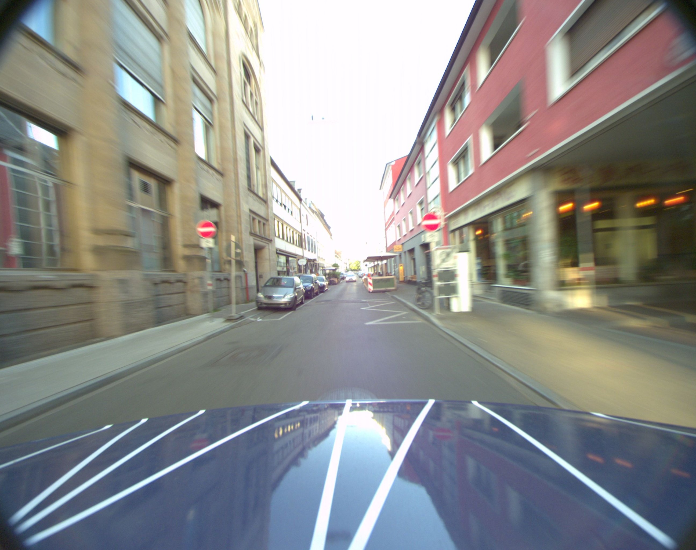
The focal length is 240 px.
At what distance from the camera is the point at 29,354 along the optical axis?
507 cm

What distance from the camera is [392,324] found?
761cm

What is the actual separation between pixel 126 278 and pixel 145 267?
2296mm

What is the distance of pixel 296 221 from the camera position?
28.7m

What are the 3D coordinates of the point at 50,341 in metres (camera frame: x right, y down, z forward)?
(-6.62, 1.41, 5.41)

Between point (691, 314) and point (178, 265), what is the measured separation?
1517 centimetres

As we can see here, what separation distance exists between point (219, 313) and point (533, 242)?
39.3 feet

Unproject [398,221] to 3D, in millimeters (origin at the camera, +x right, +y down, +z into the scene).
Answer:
(5361, -6050, 26594)

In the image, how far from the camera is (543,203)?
626 cm

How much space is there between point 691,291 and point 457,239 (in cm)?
725

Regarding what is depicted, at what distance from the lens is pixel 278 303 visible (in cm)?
1064

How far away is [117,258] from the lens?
656 cm

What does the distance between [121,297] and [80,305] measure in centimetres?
74

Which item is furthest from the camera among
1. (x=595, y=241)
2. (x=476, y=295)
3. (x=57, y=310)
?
(x=595, y=241)

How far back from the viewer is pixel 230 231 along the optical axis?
43.4ft

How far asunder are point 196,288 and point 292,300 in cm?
378

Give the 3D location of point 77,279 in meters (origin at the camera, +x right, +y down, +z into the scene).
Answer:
(-6.90, 0.05, 6.21)

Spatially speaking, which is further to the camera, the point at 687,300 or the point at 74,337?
the point at 687,300

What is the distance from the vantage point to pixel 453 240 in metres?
12.3

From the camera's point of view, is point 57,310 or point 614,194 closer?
point 57,310

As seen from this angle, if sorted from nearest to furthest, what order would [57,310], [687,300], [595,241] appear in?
[57,310] < [687,300] < [595,241]

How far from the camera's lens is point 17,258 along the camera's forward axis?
13894mm

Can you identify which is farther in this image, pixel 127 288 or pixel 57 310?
pixel 127 288
